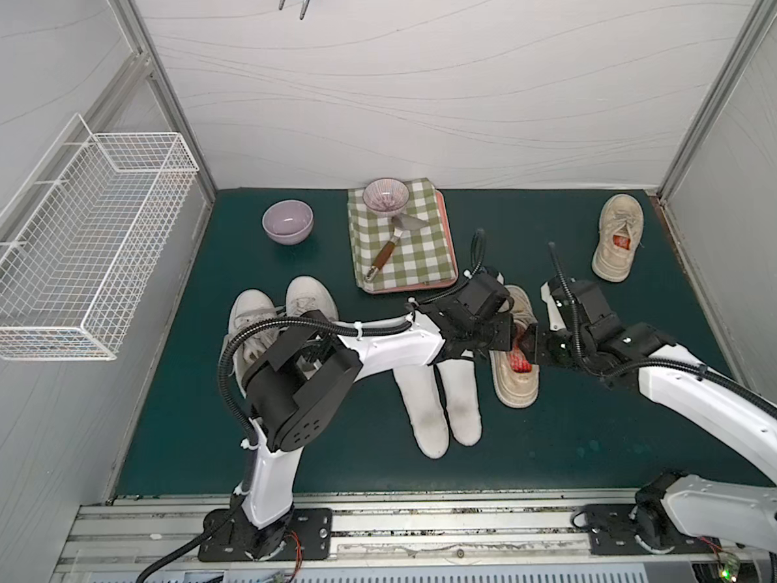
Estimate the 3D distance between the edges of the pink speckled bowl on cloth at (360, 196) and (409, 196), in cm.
11.9
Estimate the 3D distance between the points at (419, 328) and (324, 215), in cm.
57.6
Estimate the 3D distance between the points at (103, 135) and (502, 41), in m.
0.732
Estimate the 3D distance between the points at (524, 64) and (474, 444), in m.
0.747
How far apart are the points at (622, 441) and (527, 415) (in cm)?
16.9
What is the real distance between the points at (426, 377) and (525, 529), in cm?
29.2
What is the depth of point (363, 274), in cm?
105.3
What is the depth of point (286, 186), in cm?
122.8
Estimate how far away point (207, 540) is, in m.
0.745
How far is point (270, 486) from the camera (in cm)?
58.2
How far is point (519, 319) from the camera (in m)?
0.910
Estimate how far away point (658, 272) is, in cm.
108.5
